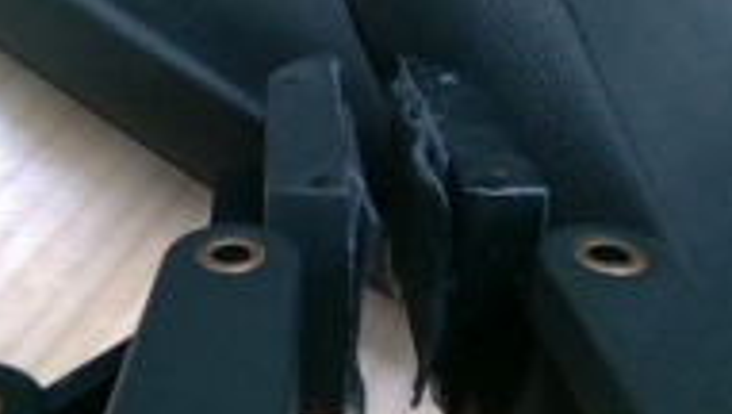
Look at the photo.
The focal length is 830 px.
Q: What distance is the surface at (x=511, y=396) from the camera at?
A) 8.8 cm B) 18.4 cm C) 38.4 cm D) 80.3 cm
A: A
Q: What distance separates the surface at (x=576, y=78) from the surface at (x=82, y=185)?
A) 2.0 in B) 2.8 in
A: B
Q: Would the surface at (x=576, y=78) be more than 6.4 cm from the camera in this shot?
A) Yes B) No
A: A
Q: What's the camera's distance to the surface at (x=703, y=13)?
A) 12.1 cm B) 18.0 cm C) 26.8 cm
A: B
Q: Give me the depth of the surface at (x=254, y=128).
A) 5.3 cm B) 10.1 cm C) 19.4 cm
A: B
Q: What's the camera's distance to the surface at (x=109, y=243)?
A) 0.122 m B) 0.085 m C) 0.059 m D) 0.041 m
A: A
